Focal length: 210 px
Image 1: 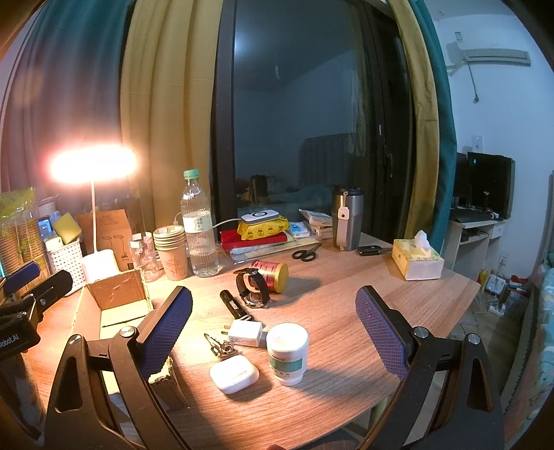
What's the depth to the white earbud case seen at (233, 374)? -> 19.1 cm
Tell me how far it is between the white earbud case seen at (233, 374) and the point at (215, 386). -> 3.6 cm
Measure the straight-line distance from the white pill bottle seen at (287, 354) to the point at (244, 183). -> 62.6 cm
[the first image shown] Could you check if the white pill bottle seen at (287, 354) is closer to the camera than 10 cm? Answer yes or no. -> No
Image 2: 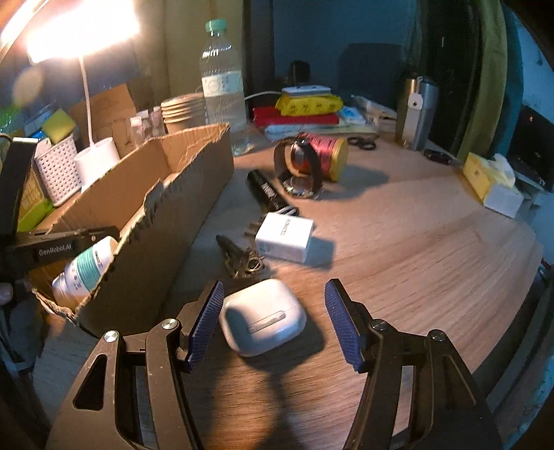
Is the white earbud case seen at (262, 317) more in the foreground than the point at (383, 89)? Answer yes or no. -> Yes
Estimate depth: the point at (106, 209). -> 18.7 cm
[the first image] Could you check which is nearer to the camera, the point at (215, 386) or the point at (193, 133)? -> The point at (215, 386)
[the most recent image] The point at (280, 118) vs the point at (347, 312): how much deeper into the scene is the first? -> 30.8 cm
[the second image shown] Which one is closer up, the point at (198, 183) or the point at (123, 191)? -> The point at (198, 183)
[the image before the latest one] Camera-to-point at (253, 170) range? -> 73.5 cm
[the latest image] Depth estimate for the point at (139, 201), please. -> 23.8 cm
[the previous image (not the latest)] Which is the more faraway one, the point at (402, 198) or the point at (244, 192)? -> The point at (402, 198)
